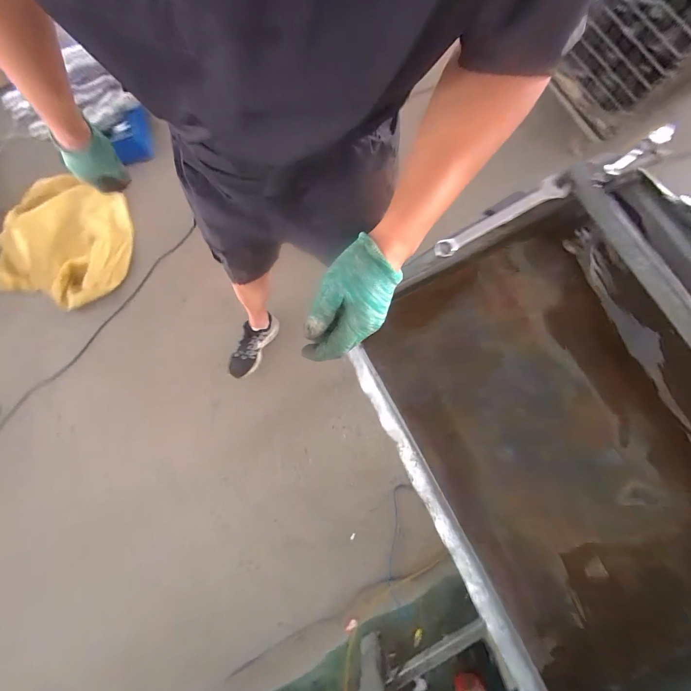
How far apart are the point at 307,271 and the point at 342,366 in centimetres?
41.1

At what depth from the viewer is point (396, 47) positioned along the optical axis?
216 mm

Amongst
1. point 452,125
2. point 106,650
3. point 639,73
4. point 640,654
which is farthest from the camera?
point 106,650

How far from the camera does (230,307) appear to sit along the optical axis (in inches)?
59.69

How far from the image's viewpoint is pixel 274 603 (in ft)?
3.856

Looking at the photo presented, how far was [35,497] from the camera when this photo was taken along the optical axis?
1.351 m

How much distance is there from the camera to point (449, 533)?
479 mm

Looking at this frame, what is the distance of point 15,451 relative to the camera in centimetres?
138.7

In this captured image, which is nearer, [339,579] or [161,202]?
[339,579]

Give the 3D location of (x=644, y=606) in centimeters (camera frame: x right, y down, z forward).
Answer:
(55.1, 48.1, 60.8)

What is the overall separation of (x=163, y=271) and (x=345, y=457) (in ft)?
3.771

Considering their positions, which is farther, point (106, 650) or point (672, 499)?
point (106, 650)

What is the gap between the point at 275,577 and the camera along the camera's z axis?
121.1 centimetres

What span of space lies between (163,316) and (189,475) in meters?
0.697

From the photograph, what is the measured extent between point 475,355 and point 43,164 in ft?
7.634

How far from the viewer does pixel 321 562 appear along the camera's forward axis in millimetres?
1206

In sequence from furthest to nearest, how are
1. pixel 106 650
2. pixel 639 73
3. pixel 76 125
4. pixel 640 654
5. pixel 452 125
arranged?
1. pixel 106 650
2. pixel 639 73
3. pixel 640 654
4. pixel 76 125
5. pixel 452 125

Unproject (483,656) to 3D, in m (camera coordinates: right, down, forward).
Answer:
(0.465, 1.049, 1.113)

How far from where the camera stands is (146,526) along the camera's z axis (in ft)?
4.181

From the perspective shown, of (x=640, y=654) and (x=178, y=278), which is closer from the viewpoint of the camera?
(x=640, y=654)

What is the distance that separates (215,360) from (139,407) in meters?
0.364

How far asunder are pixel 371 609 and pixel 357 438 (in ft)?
1.921

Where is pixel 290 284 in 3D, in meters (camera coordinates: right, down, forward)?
(-0.221, -0.248, 1.331)
